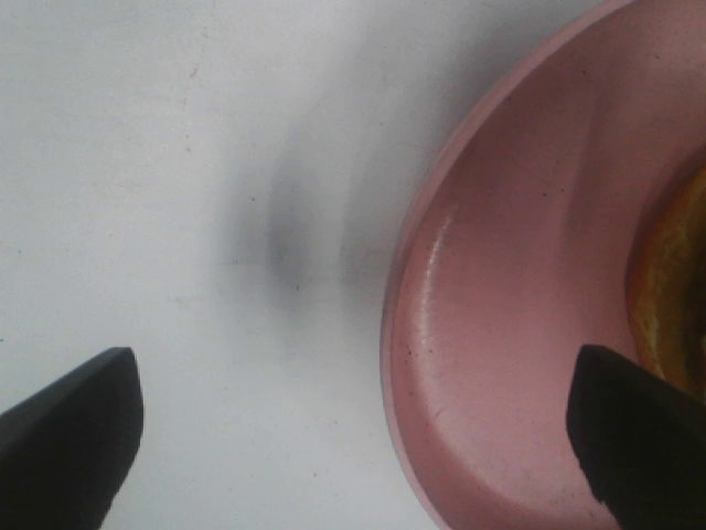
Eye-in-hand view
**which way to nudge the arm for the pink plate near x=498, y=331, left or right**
right

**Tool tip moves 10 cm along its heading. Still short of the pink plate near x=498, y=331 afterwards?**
no

